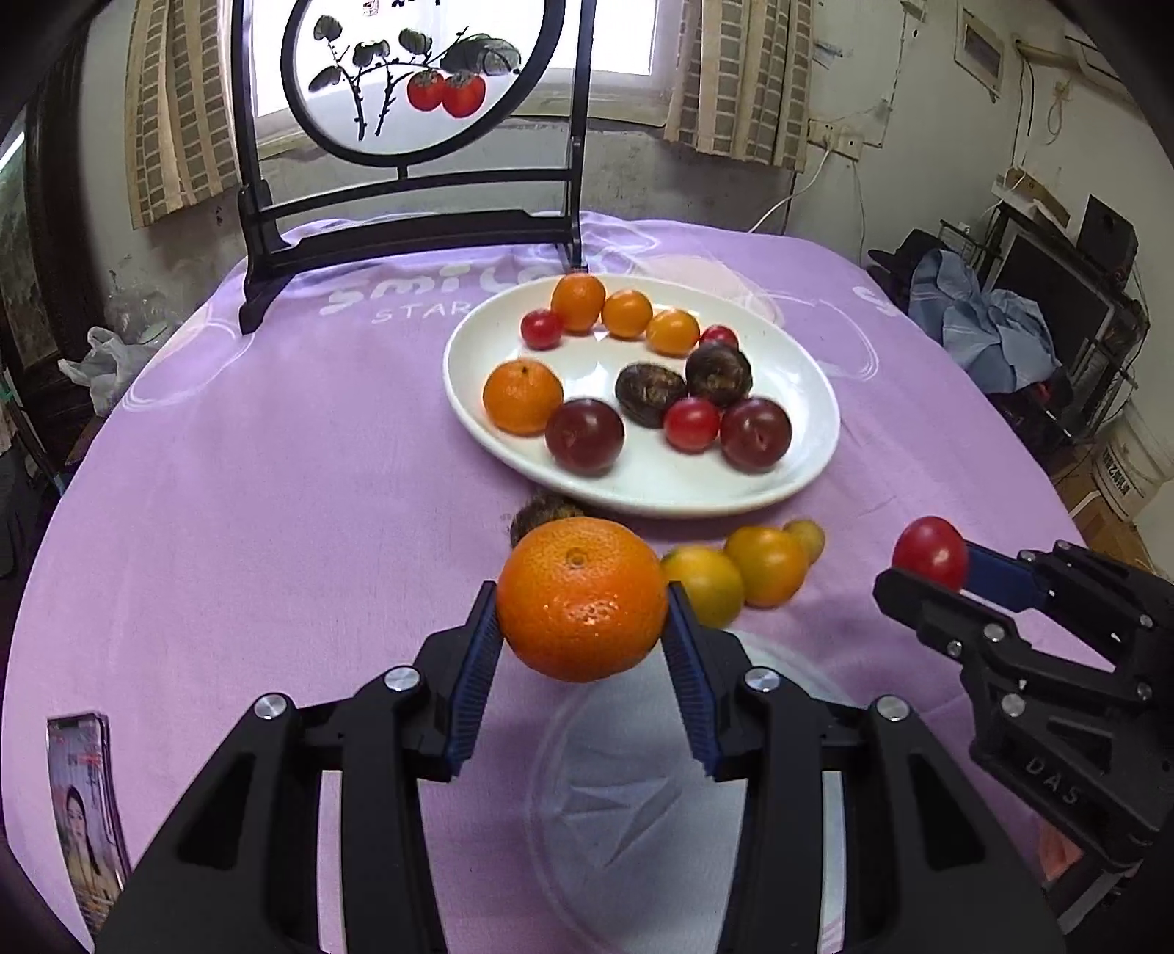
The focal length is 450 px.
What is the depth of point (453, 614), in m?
0.19
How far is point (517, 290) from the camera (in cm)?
32.4
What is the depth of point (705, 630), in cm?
9.4
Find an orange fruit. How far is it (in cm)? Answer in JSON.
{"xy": [580, 584], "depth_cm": 10.0}
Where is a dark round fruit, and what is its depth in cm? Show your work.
Pixel: (646, 389)
Endpoints: (622, 370), (669, 407)
Span in the image = √((669 − 622)² + (407 − 370)²) = 60 px
Real span ≈ 3.5 cm
Depth = focal length × real span ÷ span in the image = 450 × 3.5 ÷ 60 = 26.2 cm
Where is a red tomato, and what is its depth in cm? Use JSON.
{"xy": [931, 548], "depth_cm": 11.4}
